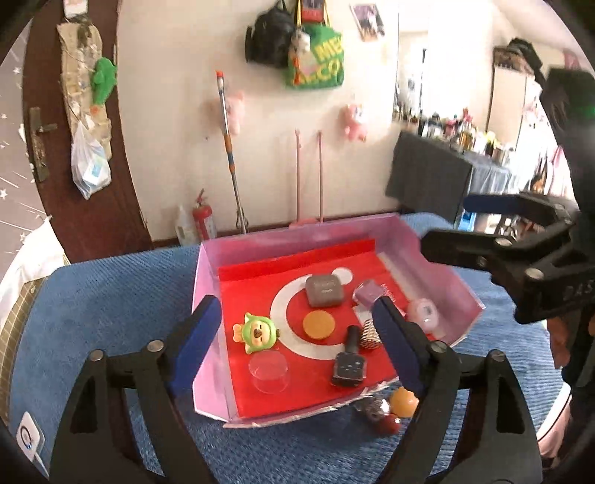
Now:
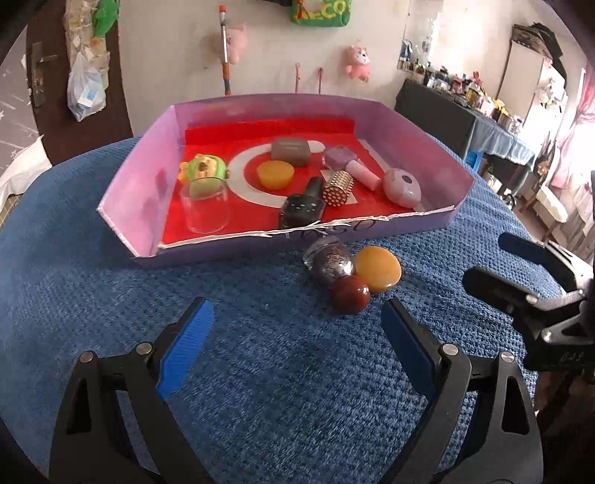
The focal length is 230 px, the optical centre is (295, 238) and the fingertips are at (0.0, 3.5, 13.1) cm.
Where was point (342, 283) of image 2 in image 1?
[383, 422]
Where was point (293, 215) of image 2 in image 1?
[344, 378]
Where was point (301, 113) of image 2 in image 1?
[326, 241]
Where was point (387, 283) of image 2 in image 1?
[412, 411]
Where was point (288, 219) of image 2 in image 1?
[341, 382]
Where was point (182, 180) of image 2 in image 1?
[238, 342]
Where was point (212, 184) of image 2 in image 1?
[268, 348]
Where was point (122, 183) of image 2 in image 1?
[200, 369]
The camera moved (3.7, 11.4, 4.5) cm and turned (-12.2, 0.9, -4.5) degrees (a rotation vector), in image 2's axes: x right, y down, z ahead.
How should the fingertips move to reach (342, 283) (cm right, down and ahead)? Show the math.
Same point in image 1: (383, 422)
Lens distortion: too large to triangulate
Depth by eye ≈ 14.2 cm
Right of the camera ≈ 3.0 cm
Down from the camera ≈ 2.9 cm
From the fingertips = (right, down, depth) - fingertips = (3.0, 2.9, 14.2) - (0.0, 3.5, 13.1) = (3.0, -0.6, 1.1) cm
Between the fingers? maybe
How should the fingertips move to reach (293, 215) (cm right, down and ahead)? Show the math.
Same point in image 1: (344, 378)
Lens distortion: too large to triangulate
Depth by eye ≈ 17.5 cm
Right of the camera = (x - centre x) * depth / focal length = (293 - 295) * 17.5 / 230 = -0.2 cm
Down from the camera = (y - centre y) * depth / focal length = (215 - 238) * 17.5 / 230 = -1.8 cm
From the fingertips = (right, down, depth) - fingertips = (-0.2, -1.8, 17.5) - (0.0, 3.5, 13.1) = (-0.2, -5.3, 4.4) cm
Between the fingers? no
